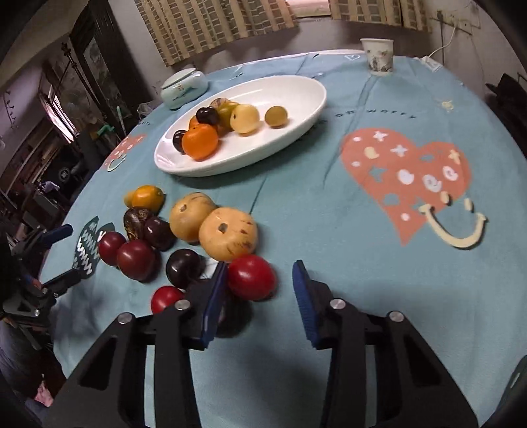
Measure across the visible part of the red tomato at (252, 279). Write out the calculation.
Actual span ≈ 3.1 cm
Edge pixels: (244, 255), (259, 301)
Span in the image = √((259 - 244)² + (301 - 255)²) = 48 px
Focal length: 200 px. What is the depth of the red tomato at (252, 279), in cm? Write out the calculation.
Distance from the camera = focal length · actual span / span in the image = 200 · 3.1 / 48 = 12.9 cm
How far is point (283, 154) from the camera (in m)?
0.207
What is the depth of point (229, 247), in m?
0.136
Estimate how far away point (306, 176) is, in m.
0.181
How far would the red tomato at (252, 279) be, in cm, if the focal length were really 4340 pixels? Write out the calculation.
Distance from the camera = focal length · actual span / span in the image = 4340 · 3.1 / 48 = 280.3 cm
